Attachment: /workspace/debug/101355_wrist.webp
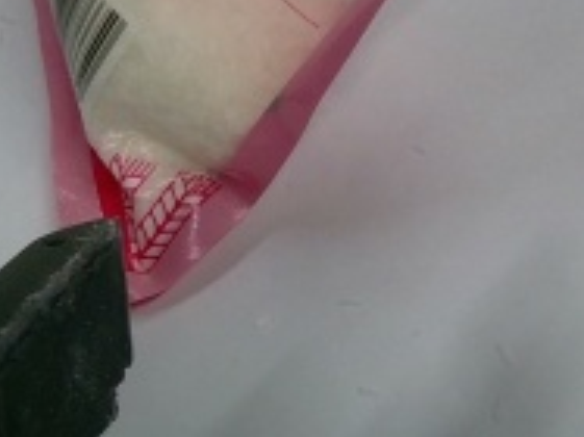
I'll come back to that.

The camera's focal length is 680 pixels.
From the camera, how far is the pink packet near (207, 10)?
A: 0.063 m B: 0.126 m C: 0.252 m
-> B: 0.126 m
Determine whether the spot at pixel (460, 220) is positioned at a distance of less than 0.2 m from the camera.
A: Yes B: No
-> A: Yes
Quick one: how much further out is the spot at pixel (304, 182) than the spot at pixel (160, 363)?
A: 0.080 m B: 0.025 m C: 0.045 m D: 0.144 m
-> B: 0.025 m
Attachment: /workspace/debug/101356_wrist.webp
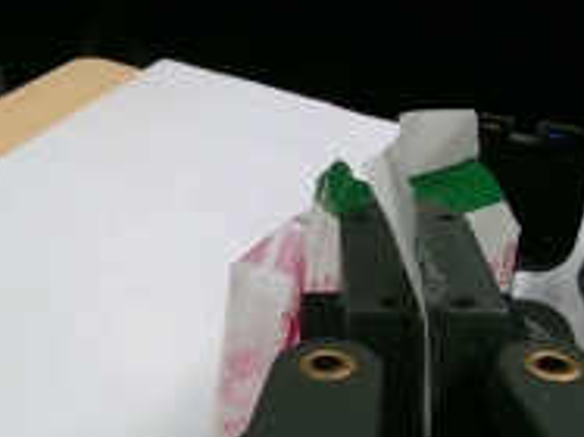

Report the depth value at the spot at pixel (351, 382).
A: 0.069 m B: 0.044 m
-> A: 0.069 m
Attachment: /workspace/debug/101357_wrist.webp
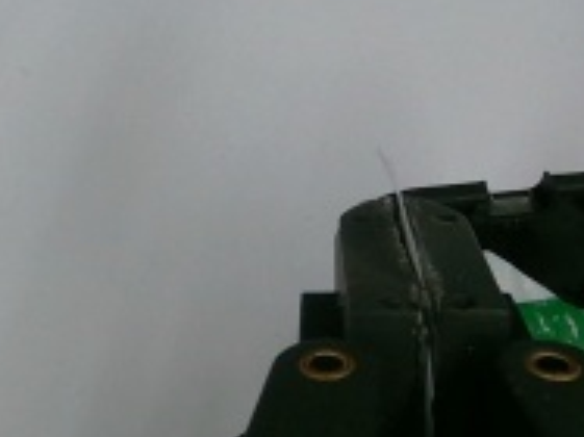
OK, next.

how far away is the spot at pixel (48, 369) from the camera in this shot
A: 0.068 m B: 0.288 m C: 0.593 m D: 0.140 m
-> B: 0.288 m
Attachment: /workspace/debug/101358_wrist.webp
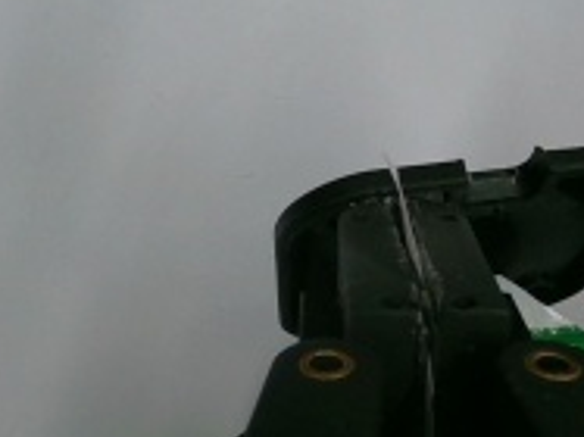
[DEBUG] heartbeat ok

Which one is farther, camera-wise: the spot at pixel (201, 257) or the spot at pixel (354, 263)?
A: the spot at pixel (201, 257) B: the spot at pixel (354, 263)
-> A: the spot at pixel (201, 257)
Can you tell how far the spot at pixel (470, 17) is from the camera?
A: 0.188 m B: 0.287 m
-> B: 0.287 m
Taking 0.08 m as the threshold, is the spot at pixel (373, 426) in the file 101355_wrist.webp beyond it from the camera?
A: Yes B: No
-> A: Yes
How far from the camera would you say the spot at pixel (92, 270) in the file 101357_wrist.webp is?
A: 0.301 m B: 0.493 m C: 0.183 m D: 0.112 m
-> A: 0.301 m
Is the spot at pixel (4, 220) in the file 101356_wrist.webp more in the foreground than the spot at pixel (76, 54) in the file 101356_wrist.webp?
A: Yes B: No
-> A: Yes
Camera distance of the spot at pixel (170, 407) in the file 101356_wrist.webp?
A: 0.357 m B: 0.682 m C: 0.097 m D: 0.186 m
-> A: 0.357 m
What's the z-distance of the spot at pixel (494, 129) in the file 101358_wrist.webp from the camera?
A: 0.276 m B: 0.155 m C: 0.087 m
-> A: 0.276 m
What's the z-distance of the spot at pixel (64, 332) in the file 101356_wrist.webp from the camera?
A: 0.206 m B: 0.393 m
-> B: 0.393 m
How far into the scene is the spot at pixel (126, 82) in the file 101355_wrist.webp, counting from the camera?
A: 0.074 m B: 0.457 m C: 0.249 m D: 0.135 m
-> D: 0.135 m
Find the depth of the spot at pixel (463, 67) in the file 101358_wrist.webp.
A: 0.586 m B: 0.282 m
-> B: 0.282 m
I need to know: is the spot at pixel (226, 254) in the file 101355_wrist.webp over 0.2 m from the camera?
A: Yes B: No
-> B: No
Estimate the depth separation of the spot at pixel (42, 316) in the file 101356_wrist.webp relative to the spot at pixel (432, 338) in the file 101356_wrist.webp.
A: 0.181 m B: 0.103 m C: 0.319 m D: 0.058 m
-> C: 0.319 m
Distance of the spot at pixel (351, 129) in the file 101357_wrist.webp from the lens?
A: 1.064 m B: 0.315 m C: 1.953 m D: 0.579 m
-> B: 0.315 m
